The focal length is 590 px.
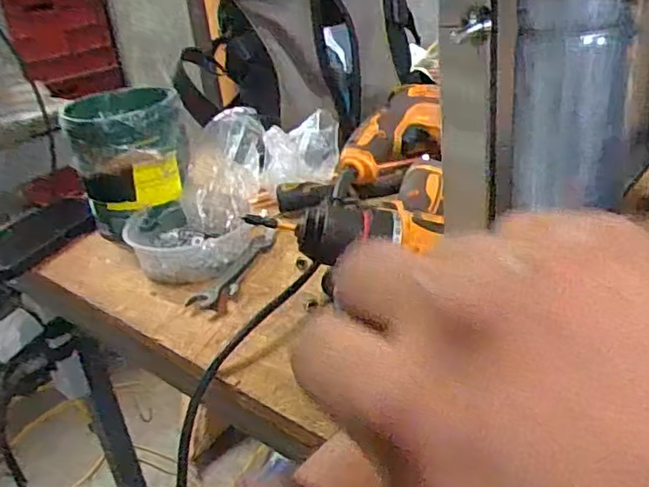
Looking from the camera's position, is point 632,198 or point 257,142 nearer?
point 632,198

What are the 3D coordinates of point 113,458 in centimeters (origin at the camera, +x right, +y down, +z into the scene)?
(-27.5, 28.0, 77.4)

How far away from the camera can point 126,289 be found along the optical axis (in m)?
0.519

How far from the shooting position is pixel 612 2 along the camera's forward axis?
0.243m

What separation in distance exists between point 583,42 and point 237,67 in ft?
1.921

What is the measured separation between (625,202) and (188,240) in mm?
381

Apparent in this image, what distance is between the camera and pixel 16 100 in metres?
1.054

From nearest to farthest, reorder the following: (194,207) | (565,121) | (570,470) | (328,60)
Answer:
(570,470)
(565,121)
(194,207)
(328,60)

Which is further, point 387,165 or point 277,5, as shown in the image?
point 277,5

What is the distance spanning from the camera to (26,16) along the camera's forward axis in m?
2.456

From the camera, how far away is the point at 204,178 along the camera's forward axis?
24.21 inches

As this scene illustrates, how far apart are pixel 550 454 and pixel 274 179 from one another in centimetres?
53.6

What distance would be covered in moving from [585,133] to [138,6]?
2.088 m

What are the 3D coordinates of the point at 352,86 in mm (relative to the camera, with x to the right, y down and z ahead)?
(34, -189, 715)

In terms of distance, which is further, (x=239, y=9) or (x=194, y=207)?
(x=239, y=9)

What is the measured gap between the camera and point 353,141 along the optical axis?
589mm

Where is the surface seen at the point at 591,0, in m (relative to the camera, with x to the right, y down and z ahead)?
(0.108, -0.099, 0.241)

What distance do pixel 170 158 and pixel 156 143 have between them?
0.023 meters

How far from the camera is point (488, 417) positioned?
0.116 m

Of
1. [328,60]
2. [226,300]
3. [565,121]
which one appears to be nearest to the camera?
[565,121]

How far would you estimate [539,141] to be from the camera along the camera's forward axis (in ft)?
0.874

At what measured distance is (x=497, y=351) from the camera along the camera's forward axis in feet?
0.389

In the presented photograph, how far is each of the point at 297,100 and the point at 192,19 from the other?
1.269 metres
